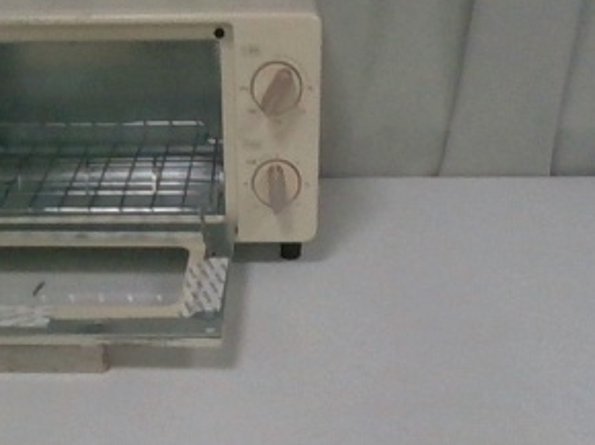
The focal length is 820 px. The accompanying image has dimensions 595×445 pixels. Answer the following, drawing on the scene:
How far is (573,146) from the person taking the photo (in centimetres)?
83.1

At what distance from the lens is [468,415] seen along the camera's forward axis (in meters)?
0.523

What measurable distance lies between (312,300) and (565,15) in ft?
1.166

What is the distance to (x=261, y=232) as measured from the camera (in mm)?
666

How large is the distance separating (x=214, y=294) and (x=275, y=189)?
0.115 metres

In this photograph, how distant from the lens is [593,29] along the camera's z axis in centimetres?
78.5

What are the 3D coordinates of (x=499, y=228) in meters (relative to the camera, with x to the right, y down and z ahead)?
(0.184, 0.007, 0.767)

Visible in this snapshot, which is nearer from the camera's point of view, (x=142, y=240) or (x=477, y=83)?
(x=142, y=240)

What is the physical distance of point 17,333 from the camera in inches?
20.76

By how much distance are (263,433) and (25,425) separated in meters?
0.149

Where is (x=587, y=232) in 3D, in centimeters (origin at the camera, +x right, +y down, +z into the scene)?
(26.3, 1.1, 76.3)

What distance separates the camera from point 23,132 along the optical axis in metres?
0.768

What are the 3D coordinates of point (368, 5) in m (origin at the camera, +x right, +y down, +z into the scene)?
(0.062, -0.192, 0.758)

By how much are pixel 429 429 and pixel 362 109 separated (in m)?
0.377

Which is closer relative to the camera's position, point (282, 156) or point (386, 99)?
point (282, 156)

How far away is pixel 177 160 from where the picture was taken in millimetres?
754

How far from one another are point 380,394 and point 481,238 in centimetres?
25.2

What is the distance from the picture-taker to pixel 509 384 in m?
0.554

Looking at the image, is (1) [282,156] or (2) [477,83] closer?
(1) [282,156]

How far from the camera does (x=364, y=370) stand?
56.1 cm

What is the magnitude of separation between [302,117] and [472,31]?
0.229 meters
